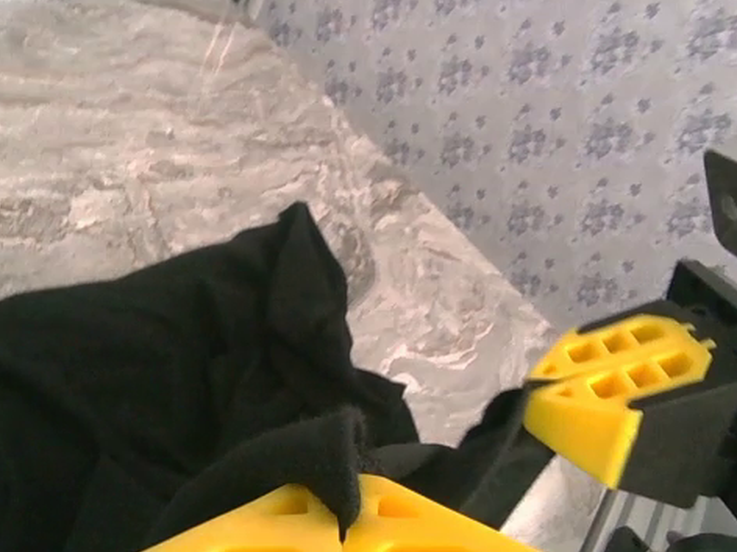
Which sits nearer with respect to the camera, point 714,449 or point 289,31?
point 714,449

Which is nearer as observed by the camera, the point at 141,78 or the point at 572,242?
the point at 141,78

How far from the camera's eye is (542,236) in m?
0.73

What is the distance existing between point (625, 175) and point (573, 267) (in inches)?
4.77

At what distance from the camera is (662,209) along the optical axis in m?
0.65

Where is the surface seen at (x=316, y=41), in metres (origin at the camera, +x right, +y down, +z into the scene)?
(-0.069, -0.306, 0.798)

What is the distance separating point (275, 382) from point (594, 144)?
0.44 metres

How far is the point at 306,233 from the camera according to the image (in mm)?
530

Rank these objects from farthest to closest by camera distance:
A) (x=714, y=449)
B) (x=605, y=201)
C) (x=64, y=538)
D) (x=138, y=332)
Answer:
(x=605, y=201) → (x=138, y=332) → (x=64, y=538) → (x=714, y=449)

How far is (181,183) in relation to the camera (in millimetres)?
533

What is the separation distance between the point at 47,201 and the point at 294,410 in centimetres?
24.7

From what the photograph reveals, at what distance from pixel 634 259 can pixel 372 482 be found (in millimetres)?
663

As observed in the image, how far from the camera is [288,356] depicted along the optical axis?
437mm

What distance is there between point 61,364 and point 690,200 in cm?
58.9

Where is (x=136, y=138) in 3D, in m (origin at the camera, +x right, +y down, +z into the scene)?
(-0.208, -0.124, 0.537)

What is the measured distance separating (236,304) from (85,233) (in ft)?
0.42

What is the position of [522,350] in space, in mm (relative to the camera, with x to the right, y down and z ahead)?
(157, 76, 637)

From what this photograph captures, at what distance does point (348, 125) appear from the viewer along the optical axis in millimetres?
723

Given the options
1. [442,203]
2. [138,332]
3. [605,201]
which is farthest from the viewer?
[442,203]

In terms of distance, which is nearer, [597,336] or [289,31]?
[597,336]

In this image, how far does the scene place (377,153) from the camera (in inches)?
28.17

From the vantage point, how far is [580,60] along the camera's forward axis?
63.5 cm

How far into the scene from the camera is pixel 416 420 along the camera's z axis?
51.0 centimetres
